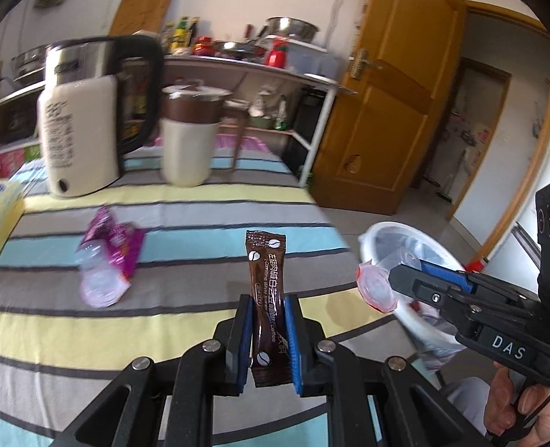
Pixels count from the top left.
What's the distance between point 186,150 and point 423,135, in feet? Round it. 5
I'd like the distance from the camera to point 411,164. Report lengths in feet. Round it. 5
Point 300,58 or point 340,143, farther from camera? point 340,143
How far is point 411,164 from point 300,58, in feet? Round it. 3
